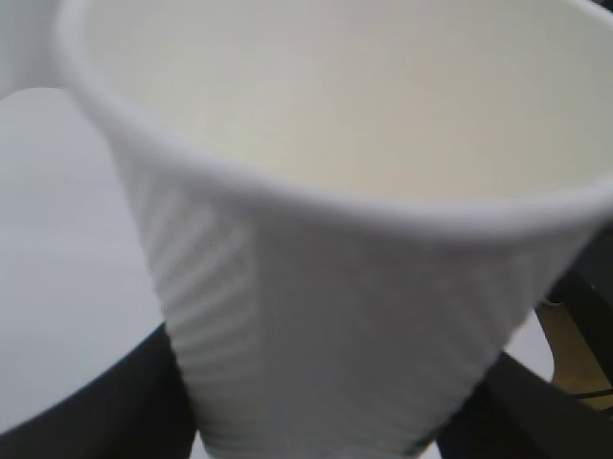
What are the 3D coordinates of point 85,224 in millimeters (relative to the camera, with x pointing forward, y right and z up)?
(404, -188, -9)

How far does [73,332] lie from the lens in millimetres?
309

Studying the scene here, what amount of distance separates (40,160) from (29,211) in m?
0.10

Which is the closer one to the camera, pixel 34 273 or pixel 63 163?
pixel 34 273

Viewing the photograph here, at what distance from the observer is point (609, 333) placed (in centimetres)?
30.3

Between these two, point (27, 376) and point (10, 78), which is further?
point (10, 78)

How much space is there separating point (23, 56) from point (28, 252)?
1.149ft

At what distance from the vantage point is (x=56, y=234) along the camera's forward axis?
0.39m

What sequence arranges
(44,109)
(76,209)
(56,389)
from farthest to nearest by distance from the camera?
(44,109)
(76,209)
(56,389)

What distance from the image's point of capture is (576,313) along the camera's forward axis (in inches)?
13.02

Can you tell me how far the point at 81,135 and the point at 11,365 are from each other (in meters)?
0.32

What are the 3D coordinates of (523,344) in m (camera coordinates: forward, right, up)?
(0.321, 0.146, -0.088)

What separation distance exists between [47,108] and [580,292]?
0.60m

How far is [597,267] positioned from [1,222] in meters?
0.47

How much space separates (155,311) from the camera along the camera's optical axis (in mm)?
329

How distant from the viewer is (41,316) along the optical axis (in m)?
0.32

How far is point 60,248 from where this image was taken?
376 mm

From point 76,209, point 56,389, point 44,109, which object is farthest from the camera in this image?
point 44,109

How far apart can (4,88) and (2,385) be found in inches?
17.94

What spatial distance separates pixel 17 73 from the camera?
0.60 metres

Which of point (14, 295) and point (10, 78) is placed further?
point (10, 78)

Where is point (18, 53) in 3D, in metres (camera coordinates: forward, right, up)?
(0.591, -0.358, 0.200)

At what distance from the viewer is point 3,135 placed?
1.719 feet
